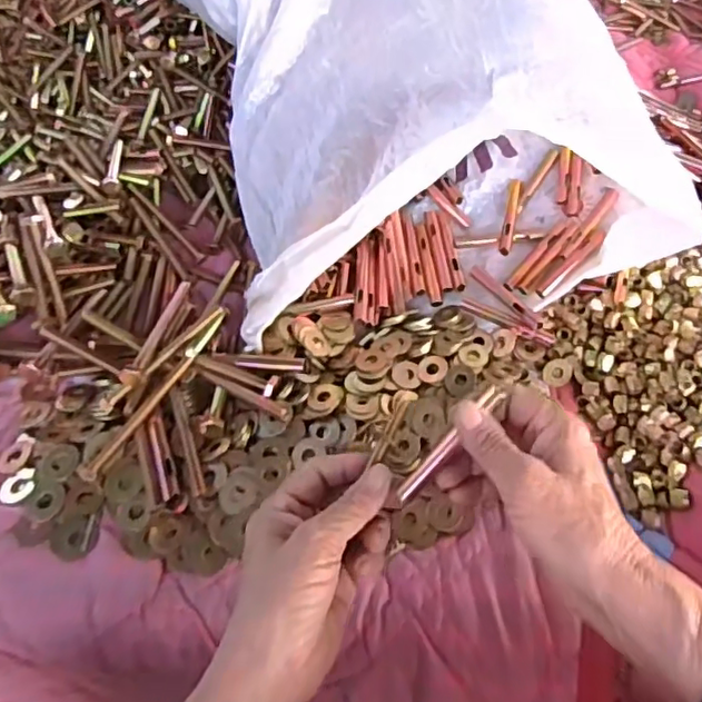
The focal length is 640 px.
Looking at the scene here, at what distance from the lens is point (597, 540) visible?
32.7 centimetres

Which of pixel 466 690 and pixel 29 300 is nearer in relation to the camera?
pixel 466 690

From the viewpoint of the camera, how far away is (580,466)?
348mm

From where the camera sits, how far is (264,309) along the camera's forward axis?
544 millimetres

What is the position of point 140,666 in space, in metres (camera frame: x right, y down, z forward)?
(-0.119, 0.179, 0.469)

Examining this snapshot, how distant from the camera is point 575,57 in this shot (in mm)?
508

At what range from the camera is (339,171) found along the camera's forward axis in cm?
54.7

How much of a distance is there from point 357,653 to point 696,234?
380 millimetres

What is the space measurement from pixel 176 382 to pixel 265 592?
0.207 meters

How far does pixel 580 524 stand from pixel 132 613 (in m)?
0.290

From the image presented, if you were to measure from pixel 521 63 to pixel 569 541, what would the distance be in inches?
15.17

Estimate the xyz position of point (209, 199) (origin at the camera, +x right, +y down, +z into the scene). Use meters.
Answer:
(-0.140, -0.161, 0.670)

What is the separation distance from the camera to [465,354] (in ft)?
1.740

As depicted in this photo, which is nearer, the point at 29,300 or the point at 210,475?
the point at 210,475

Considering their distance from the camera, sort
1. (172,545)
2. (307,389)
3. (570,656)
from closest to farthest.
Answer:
(570,656) < (172,545) < (307,389)

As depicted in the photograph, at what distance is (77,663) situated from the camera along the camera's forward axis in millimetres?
490

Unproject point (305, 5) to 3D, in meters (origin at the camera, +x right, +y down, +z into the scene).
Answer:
(-0.046, -0.342, 0.589)

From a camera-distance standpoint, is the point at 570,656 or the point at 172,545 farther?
the point at 172,545

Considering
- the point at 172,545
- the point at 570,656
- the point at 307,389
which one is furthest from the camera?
the point at 307,389

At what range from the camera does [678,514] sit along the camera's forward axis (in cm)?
47.0

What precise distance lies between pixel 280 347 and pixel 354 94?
23.6 centimetres

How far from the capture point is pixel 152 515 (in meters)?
0.493

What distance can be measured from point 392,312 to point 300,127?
18.8 cm
